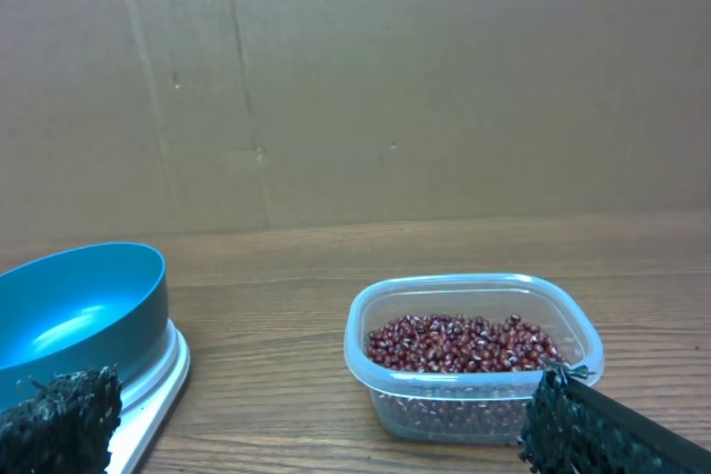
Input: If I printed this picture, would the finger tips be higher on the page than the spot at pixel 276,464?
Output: Yes.
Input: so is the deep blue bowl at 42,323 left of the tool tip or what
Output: Yes.
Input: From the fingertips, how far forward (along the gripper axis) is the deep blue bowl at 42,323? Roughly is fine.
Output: In the pointing direction, the distance still to close between the jaws and the deep blue bowl at 42,323 is 24 centimeters.
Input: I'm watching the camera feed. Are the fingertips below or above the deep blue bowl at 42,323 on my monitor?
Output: The fingertips appear below the deep blue bowl at 42,323 in the image.
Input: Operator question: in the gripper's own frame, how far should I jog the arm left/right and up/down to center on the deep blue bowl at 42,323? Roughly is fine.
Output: The sideways and vertical offset from the gripper's axis to the deep blue bowl at 42,323 is 26 centimeters left and 16 centimeters down.
